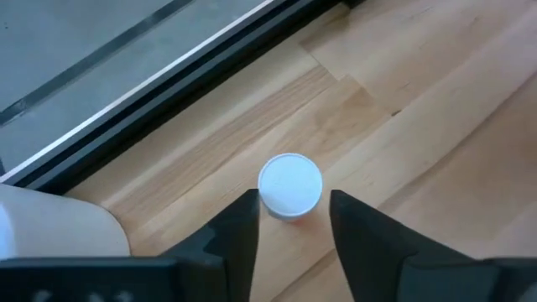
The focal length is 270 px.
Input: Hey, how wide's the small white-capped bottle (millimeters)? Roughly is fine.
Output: 23 mm
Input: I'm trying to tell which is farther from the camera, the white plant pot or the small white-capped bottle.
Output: the white plant pot
